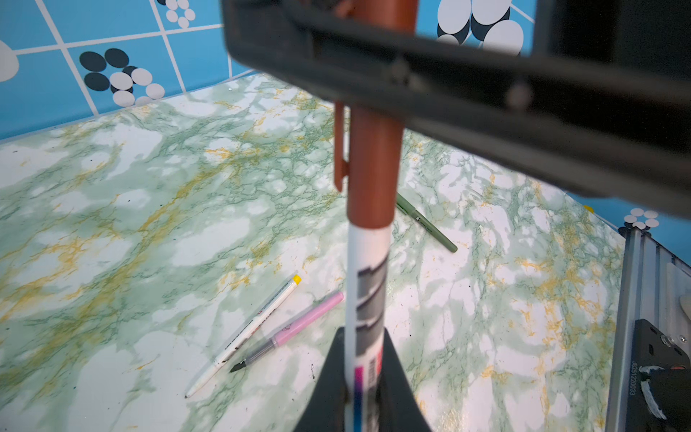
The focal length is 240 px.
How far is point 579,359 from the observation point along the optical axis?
31.0 cm

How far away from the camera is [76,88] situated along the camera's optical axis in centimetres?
32.7

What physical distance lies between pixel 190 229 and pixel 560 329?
49.0cm

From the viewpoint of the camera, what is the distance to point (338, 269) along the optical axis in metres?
0.298

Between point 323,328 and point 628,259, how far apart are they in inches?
21.76

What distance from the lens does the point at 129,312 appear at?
9.01 inches

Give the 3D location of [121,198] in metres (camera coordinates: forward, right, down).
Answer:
(0.282, -0.275, -0.005)

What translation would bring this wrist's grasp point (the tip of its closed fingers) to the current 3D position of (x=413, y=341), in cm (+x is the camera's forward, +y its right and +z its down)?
(18.0, 6.4, 9.7)

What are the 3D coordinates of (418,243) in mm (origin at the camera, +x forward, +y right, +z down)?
(347, 89, 54)

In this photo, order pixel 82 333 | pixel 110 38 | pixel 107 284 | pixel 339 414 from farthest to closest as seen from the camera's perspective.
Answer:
pixel 110 38
pixel 107 284
pixel 82 333
pixel 339 414

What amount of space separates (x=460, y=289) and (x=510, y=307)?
0.240 feet

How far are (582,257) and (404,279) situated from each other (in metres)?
0.334

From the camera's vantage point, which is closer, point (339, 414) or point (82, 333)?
point (339, 414)

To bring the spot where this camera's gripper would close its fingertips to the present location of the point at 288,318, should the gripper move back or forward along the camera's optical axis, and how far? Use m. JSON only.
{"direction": "forward", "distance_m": 0.163}

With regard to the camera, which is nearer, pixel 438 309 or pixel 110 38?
pixel 438 309

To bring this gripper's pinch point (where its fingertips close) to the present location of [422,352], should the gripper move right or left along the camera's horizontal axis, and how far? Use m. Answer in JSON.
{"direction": "right", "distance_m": 0.073}

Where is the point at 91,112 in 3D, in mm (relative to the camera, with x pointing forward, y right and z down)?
(350, -386, -122)

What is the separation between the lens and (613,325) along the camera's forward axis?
1.147 feet

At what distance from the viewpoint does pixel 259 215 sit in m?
0.312

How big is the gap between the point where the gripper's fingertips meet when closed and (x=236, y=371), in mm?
197

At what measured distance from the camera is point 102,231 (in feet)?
0.849

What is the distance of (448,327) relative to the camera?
0.960 feet

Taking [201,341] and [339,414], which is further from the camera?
[201,341]

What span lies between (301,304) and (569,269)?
42.0 centimetres

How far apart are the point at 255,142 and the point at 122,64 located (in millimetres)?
206

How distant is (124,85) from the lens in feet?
1.183

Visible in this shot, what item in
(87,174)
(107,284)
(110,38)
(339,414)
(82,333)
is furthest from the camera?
(110,38)
